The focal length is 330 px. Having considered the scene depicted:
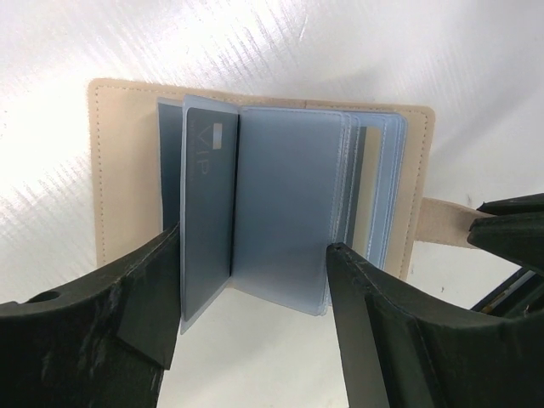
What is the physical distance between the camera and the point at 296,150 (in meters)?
0.149

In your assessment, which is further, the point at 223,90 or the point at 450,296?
the point at 450,296

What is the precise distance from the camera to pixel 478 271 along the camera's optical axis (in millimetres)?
249

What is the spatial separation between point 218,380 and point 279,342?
4.3 cm

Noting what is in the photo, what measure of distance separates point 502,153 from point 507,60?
0.195 ft

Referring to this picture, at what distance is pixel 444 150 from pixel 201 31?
0.160 m

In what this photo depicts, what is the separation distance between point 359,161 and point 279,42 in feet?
0.236

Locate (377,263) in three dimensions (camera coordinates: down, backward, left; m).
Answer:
(0.027, -0.160, -0.050)

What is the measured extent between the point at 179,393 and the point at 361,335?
0.150 m

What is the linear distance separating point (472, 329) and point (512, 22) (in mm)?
240

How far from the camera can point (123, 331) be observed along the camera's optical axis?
8.1 cm

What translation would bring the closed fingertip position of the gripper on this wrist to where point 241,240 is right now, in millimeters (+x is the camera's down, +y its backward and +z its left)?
(-2, -21, 10)

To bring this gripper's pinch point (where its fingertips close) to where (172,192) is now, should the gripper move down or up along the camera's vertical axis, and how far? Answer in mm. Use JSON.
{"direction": "up", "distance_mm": 25}

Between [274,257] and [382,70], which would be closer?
[274,257]

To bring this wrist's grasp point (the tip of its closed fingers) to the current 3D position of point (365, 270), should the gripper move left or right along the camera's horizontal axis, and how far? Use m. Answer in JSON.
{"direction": "right", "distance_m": 0.035}

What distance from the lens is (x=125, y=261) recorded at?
103 millimetres

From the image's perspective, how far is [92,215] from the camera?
157mm

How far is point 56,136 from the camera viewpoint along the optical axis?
14.5 cm

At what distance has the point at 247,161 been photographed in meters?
0.161

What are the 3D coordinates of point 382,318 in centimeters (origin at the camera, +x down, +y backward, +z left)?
(2.5, -7.6, -2.5)

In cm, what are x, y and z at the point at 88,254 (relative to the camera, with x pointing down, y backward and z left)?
(2.3, -16.1, 9.0)

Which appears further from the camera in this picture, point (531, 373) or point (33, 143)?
point (33, 143)

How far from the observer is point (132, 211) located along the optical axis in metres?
0.161

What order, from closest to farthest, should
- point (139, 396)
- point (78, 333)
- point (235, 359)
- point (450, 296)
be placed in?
point (78, 333), point (139, 396), point (235, 359), point (450, 296)

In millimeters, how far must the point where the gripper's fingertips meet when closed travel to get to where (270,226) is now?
16

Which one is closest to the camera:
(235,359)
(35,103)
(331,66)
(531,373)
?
(531,373)

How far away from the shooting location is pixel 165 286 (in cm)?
11.1
